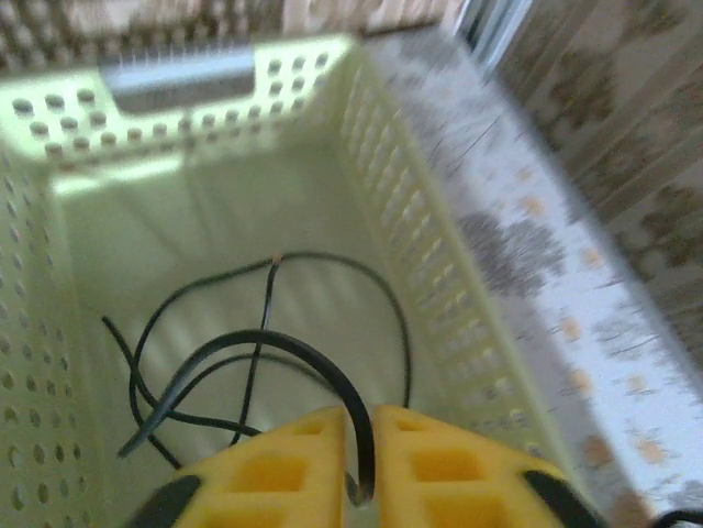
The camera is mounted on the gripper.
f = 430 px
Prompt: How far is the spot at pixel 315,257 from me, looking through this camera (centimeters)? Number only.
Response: 28.1

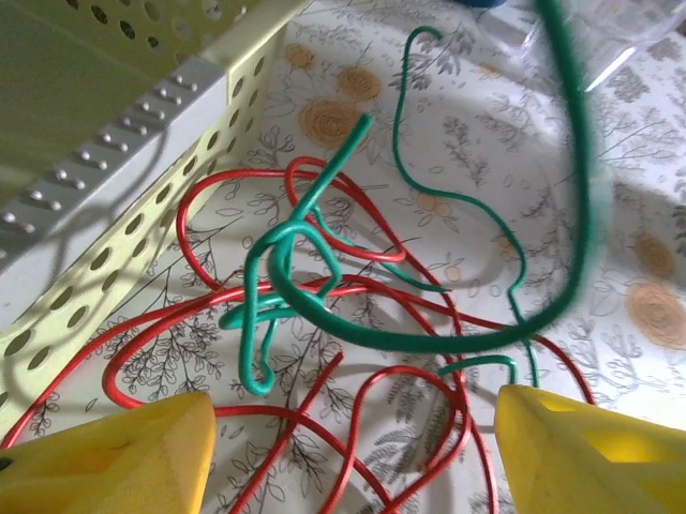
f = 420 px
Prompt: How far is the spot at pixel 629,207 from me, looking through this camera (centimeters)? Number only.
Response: 25.9

